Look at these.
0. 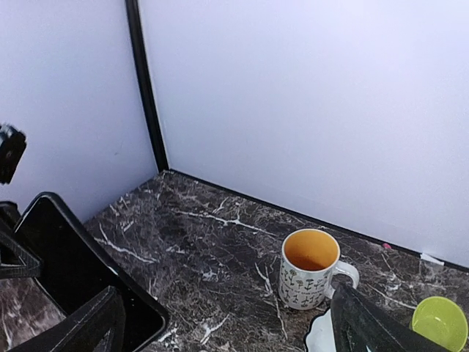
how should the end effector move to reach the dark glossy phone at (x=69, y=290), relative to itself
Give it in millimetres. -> I'd say 129 mm to the left, 67 mm down and 45 mm forward.
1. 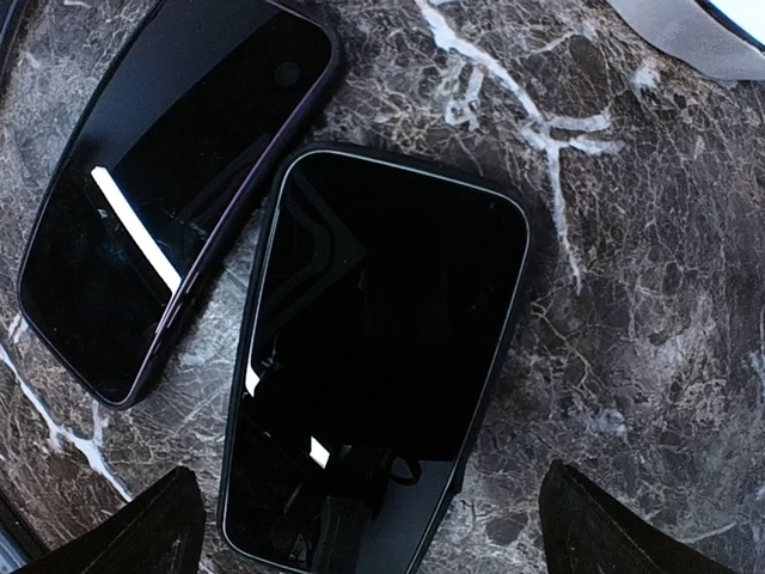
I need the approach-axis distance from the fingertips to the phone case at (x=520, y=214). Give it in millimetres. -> About 41 mm along the axis.
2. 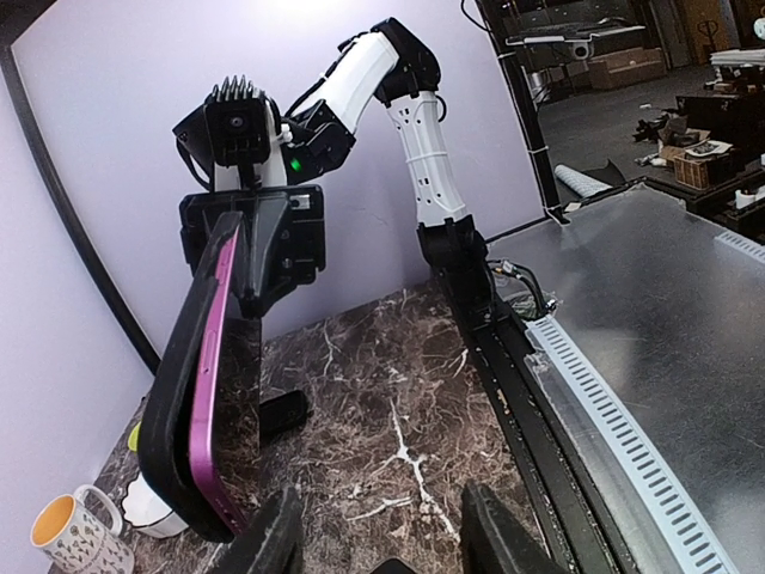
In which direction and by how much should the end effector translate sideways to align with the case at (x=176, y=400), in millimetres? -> For the case at (x=176, y=400): 60 mm to the left.
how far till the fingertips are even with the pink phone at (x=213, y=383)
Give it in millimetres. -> I'd say 32 mm.
